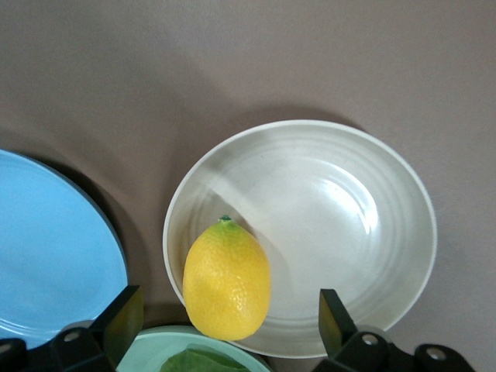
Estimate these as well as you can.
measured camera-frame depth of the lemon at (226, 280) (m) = 0.19
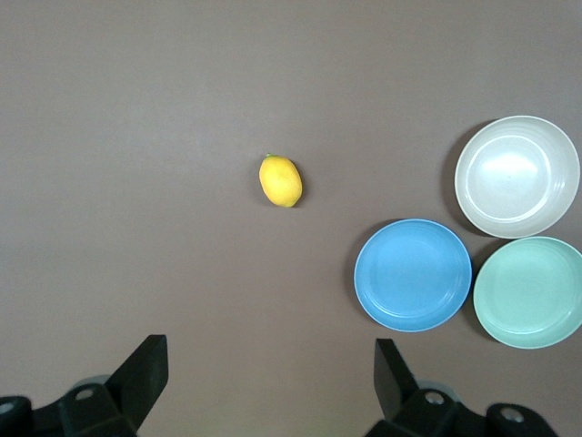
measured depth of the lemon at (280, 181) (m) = 0.54
